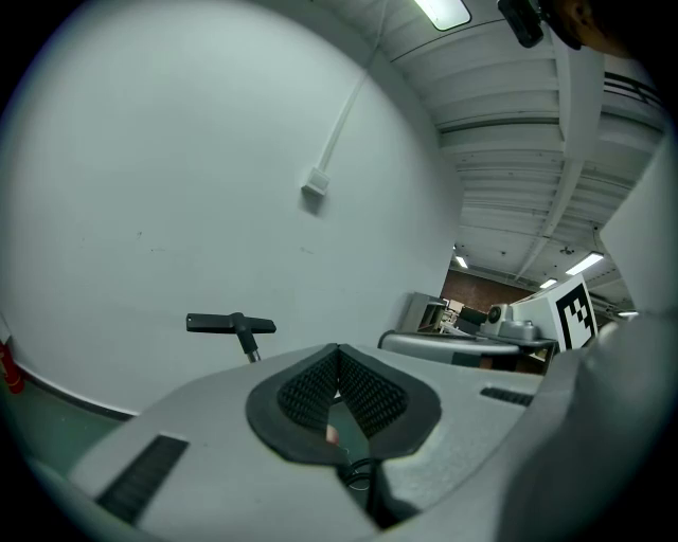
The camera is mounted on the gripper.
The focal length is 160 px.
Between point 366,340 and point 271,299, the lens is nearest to point 271,299.
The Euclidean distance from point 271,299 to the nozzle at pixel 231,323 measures 240 mm.
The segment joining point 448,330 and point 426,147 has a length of 3303 mm.
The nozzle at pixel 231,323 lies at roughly 352 mm from the camera.
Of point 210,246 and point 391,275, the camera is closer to point 210,246.
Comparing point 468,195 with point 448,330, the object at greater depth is point 448,330.
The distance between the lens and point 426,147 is 1004 mm.
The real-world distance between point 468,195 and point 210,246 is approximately 2839 mm.
